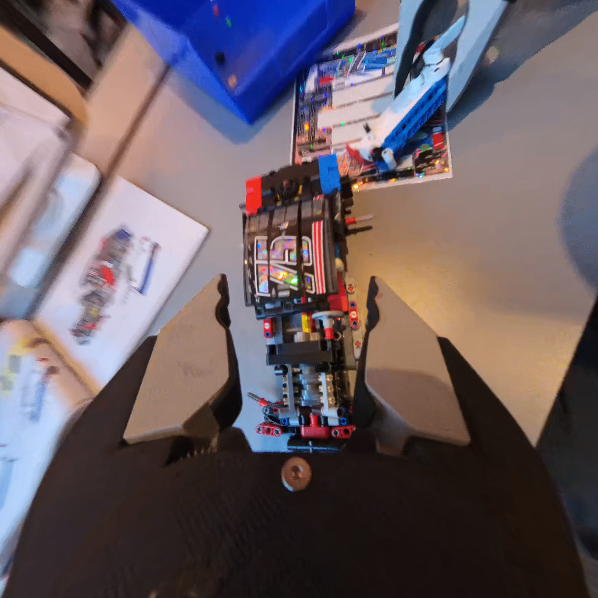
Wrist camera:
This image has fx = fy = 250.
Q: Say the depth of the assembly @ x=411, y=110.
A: The assembly @ x=411, y=110 sits about 23.0 cm away.
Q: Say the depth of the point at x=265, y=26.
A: The point at x=265, y=26 sits about 35.1 cm away.
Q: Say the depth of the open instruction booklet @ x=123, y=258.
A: The open instruction booklet @ x=123, y=258 sits about 34.1 cm away.
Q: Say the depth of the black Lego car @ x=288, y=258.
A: The black Lego car @ x=288, y=258 sits about 18.6 cm away.
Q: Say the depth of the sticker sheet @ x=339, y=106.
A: The sticker sheet @ x=339, y=106 sits about 28.5 cm away.
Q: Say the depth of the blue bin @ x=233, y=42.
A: The blue bin @ x=233, y=42 sits about 36.5 cm away.
